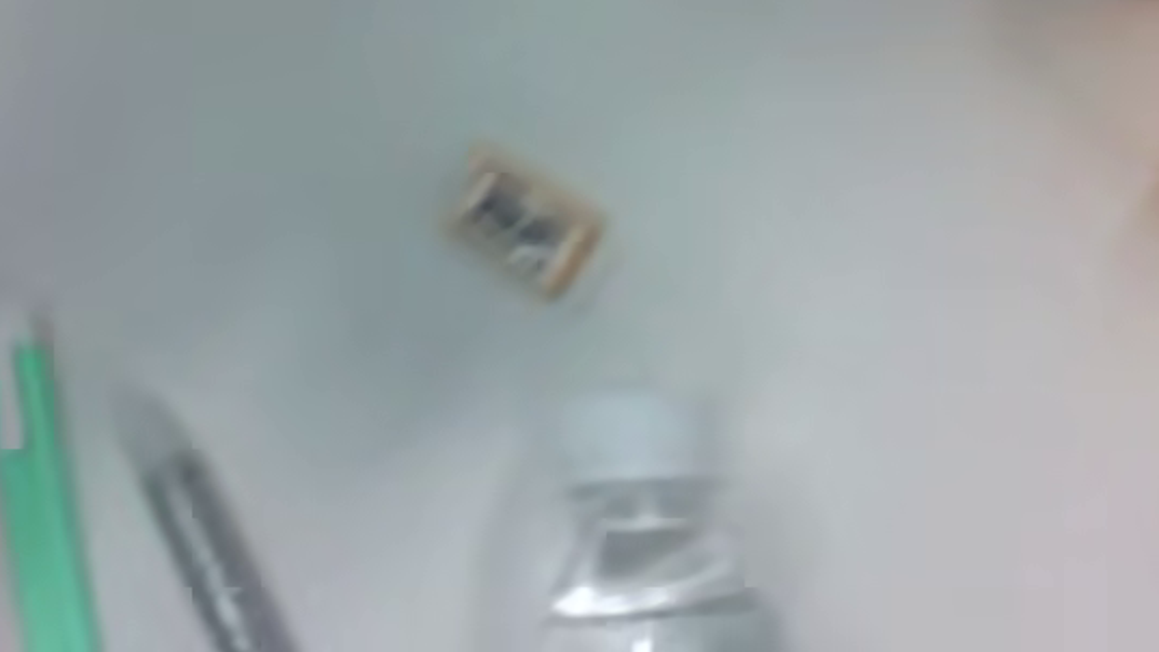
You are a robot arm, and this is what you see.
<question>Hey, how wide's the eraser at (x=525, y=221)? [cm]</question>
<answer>2.5 cm</answer>
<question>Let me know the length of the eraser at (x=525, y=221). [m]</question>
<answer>0.036 m</answer>
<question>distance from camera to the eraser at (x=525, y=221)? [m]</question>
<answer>0.323 m</answer>
